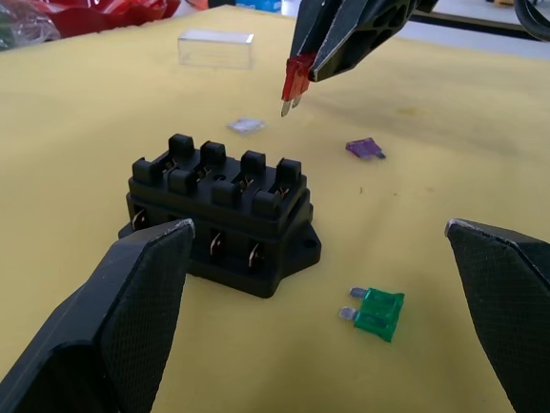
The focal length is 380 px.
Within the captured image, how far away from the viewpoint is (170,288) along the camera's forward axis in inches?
3.36

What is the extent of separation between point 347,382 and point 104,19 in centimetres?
48.9

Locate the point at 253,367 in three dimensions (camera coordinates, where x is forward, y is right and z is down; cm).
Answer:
(11.5, -0.7, 4.9)

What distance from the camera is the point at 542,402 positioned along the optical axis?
64 mm

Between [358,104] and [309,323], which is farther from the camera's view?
[358,104]

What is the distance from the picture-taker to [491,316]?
0.08 metres

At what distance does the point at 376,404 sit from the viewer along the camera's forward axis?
10.5 cm

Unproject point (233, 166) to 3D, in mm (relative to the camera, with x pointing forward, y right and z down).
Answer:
(157, -18, -17)

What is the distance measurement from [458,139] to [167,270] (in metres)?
0.23

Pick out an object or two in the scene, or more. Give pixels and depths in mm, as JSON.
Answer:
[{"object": "fuse box", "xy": [222, 213], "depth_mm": 138}, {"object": "green fuse", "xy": [378, 311], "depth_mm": 130}, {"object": "red fuse", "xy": [293, 77], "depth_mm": 123}]

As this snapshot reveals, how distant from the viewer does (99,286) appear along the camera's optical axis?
0.07 m

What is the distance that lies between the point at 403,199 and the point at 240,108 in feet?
0.47

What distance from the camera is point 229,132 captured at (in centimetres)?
24.4

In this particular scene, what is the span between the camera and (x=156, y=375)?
7.6 cm

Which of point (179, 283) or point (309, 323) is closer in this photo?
point (179, 283)

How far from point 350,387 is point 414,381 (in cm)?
1.9

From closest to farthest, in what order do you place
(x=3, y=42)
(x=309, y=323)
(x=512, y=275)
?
(x=512, y=275) → (x=309, y=323) → (x=3, y=42)

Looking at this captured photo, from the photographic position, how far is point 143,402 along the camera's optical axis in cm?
7.1
